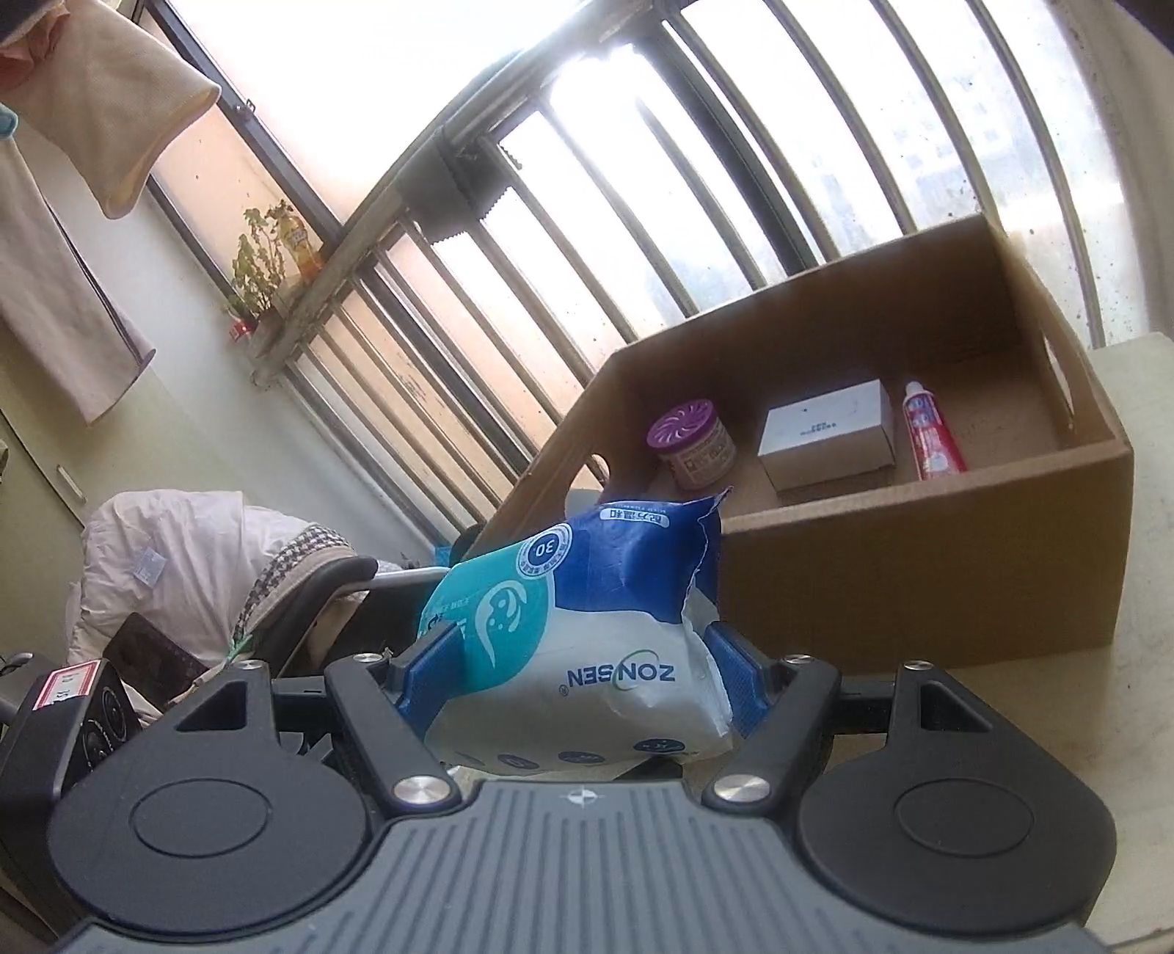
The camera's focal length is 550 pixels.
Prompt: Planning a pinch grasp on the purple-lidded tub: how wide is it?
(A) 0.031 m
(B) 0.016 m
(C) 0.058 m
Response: (C)

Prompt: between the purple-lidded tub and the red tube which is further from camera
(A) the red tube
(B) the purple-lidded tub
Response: (B)

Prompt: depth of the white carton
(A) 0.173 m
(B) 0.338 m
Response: (B)

